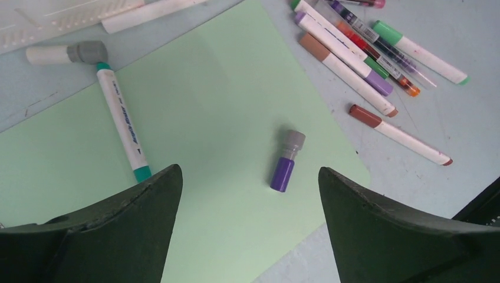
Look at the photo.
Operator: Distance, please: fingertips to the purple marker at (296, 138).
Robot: I estimate 8.9 cm.
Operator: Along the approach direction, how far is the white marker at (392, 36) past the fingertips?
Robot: The white marker at (392, 36) is 17.1 cm ahead.
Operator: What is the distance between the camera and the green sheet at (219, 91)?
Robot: 23.2 cm from the camera.
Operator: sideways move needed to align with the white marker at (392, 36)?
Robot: Roughly 15.1 cm to the right.
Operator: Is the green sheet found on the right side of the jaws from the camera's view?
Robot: No
